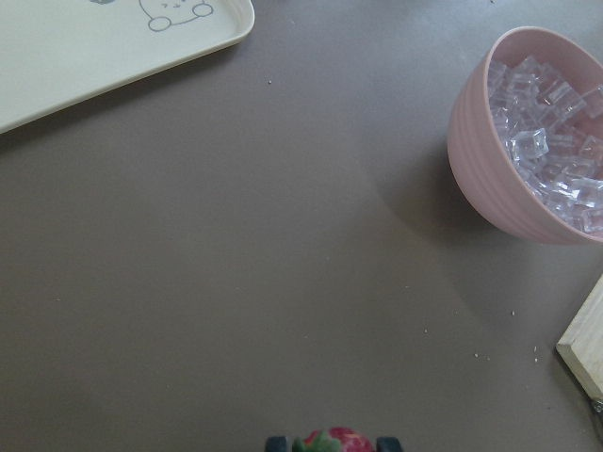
1. Could you estimate how far the point at (105, 227) is from the camera? Report lengths in cm. Roughly is fine.
29 centimetres
2. Determine the distance from the point at (411, 55) to the point at (105, 227). Report lengths in cm. Roughly is fine.
34 centimetres
3. Tell me if the point at (306, 301) is nearer to the camera than 20 centimetres.
No
4. What's the distance from my viewpoint to the point at (265, 327)? Report lengths in cm. Roughly is fine.
31 centimetres
